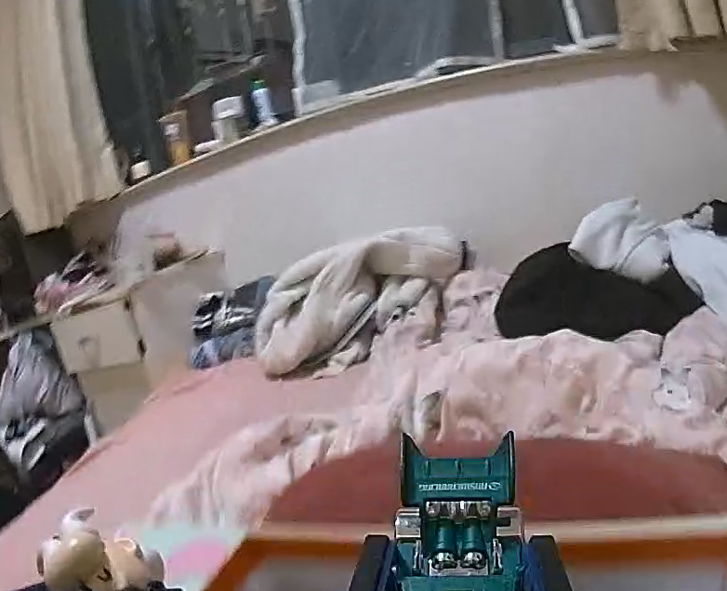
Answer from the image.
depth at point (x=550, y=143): 50 inches
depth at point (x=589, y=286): 40 inches
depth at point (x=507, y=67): 50 inches
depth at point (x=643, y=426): 20 inches
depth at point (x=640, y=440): 19 inches
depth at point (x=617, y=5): 42 inches
